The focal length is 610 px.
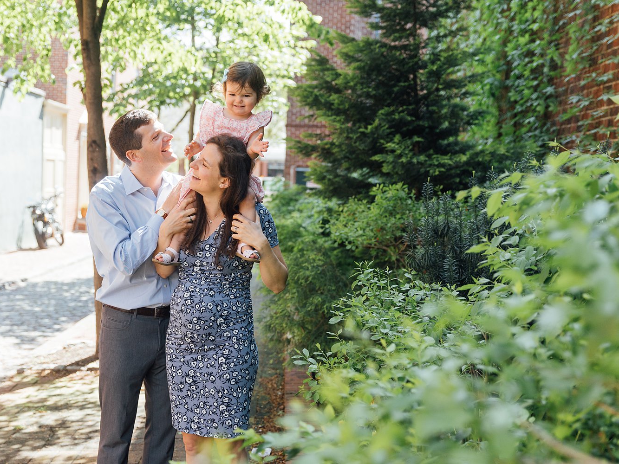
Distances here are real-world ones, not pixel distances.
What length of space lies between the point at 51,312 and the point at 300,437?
8.65 metres

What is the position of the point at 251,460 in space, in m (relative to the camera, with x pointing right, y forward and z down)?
(-0.34, 3.65, 1.37)

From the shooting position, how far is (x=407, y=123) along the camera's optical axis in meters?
5.83

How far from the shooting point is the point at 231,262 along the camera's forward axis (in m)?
2.88

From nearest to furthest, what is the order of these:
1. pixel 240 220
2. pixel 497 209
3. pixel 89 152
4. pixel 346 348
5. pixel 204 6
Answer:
1. pixel 497 209
2. pixel 346 348
3. pixel 240 220
4. pixel 89 152
5. pixel 204 6

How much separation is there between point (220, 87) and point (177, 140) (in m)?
43.0

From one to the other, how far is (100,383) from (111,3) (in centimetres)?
560

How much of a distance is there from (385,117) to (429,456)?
16.0ft

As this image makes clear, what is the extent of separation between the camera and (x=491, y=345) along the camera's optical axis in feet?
3.23

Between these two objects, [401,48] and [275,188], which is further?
[275,188]

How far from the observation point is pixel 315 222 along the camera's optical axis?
5863 millimetres

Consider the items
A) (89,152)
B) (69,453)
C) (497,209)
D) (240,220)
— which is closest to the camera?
(497,209)

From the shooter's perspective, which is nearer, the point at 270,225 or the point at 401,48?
the point at 270,225

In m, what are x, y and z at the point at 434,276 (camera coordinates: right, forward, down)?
(0.73, 3.54, 0.26)

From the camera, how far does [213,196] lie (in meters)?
2.92

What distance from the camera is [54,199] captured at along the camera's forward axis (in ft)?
59.4

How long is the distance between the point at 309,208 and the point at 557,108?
291cm

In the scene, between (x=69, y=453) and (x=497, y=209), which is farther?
(x=69, y=453)

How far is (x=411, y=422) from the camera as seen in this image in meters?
1.05

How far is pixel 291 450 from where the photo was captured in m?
1.16

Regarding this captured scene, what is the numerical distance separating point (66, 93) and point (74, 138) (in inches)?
66.2

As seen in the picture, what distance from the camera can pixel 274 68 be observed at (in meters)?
11.8

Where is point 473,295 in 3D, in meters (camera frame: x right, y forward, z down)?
(0.60, 2.22, 0.23)
